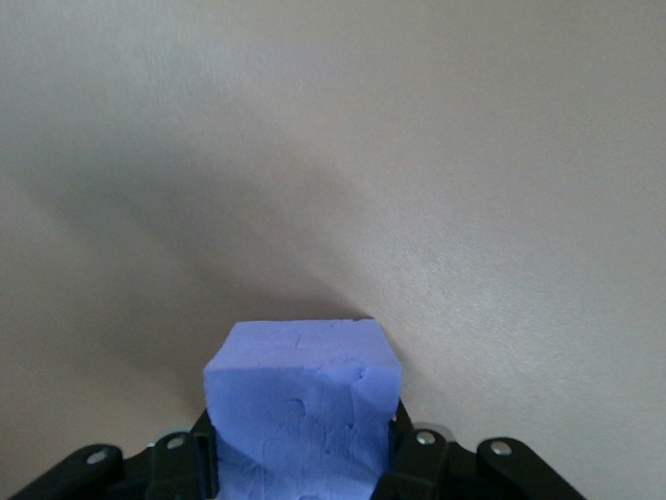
The estimated distance from the surface at (538, 342) to the surface at (164, 347) is 17 cm.
The camera is separated from the purple block at (303, 411) by 12 cm.
Measured from the camera, the surface at (96, 275) is 18 cm away.
